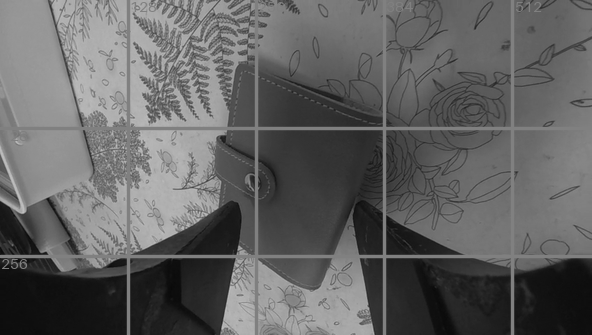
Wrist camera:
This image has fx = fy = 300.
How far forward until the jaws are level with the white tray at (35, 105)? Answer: 10.7 cm.
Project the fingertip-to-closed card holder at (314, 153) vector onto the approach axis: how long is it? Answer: 0.9 cm.
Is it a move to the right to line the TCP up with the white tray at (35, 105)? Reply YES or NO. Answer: NO.
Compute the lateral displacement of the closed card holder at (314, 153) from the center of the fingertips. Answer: 0.8 cm to the right.
